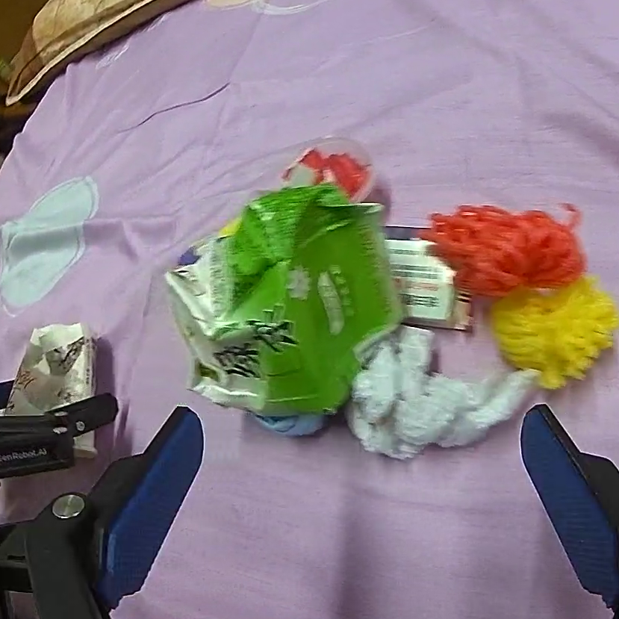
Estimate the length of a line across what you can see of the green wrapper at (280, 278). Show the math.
True span ≈ 8.8 cm
Edge pixels: (263, 194), (310, 416)
Span in pixels = √((310 − 263)² + (416 − 194)²) = 227 px
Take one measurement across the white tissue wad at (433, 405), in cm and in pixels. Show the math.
True span ≈ 6.0 cm
Edge pixels: (358, 375), (491, 428)
Span in pixels = √((491 − 358)² + (428 − 375)²) = 143 px
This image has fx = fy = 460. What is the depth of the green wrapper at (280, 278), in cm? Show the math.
Depth = focal length × true span / span in pixels = 460 × 8.8 / 227 = 17.8 cm
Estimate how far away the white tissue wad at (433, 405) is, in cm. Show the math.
Depth = focal length × true span / span in pixels = 460 × 6.0 / 143 = 19.3 cm
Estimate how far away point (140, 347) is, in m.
0.27
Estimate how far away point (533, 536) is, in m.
0.17
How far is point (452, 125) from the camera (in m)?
0.28
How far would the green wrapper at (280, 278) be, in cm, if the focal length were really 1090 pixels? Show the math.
Depth = focal length × true span / span in pixels = 1090 × 8.8 / 227 = 42.3 cm
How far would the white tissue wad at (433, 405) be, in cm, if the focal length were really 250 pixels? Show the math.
Depth = focal length × true span / span in pixels = 250 × 6.0 / 143 = 10.5 cm
